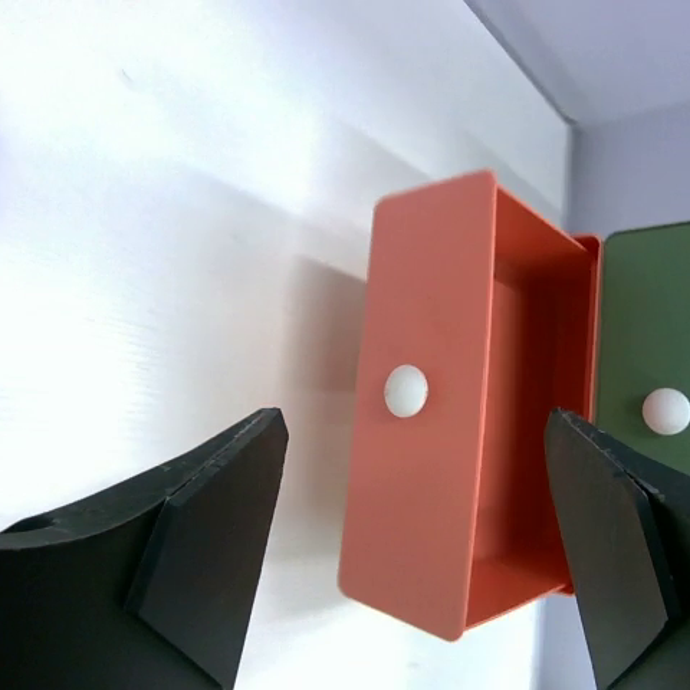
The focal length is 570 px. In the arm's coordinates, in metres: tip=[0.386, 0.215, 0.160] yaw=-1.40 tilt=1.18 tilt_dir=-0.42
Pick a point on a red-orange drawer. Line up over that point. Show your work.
Red-orange drawer: at (482, 295)
Where the gripper would land: (125, 396)
Error right in the picture ≈ 0.077 m
Error up in the picture ≈ 0.041 m
Picture right, in the arm's axes = (cos(yaw), sin(yaw)) = (cos(-1.40), sin(-1.40)) = (0.170, -0.985)
Picture up, in the arm's axes = (-sin(yaw), cos(yaw)) = (0.985, 0.170)
Move = error right * picture right + error up * picture up = 0.077 * (0.170, -0.985) + 0.041 * (0.985, 0.170) = (0.053, -0.069) m
Target = tip + move = (0.386, 0.215) + (0.053, -0.069) = (0.439, 0.146) m
Length of the move = sqrt(0.053^2 + (-0.069)^2) = 0.087 m
Lined up before moving (within 0.02 m)? 0.087 >= 0.02, so no
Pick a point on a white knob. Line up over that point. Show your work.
White knob: at (667, 408)
Where the gripper would land: (125, 396)
Error right in the picture ≈ 0.156 m
Error up in the picture ≈ -0.009 m
Picture right, in the arm's axes = (cos(yaw), sin(yaw)) = (cos(-1.40), sin(-1.40)) = (0.170, -0.985)
Picture up, in the arm's axes = (-sin(yaw), cos(yaw)) = (0.985, 0.170)
Move = error right * picture right + error up * picture up = 0.156 * (0.170, -0.985) + (-0.009) * (0.985, 0.170) = (0.018, -0.155) m
Target = tip + move = (0.386, 0.215) + (0.018, -0.155) = (0.404, 0.060) m
Length of the move = sqrt(0.018^2 + (-0.155)^2) = 0.156 m
Lined up before moving (within 0.02 m)? 0.156 >= 0.02, so no
